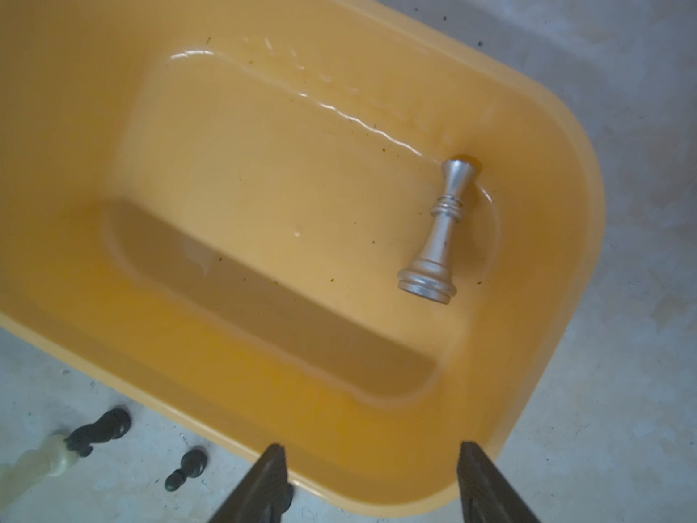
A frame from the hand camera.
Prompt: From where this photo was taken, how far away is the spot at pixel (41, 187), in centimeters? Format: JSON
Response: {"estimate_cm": 16.0}

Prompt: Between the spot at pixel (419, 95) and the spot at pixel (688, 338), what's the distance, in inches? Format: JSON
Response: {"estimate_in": 7.6}

